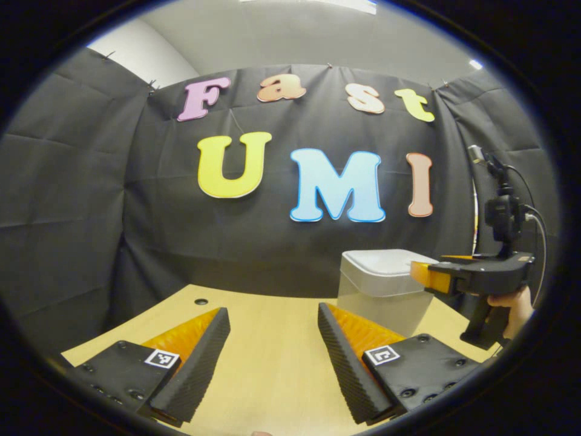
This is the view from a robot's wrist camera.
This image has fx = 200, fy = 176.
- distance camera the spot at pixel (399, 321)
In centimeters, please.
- 28.9cm.
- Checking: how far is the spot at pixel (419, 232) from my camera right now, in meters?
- 0.811m.
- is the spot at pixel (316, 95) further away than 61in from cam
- No.
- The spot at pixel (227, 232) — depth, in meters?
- 0.826m.
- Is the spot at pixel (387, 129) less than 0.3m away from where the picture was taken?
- No.
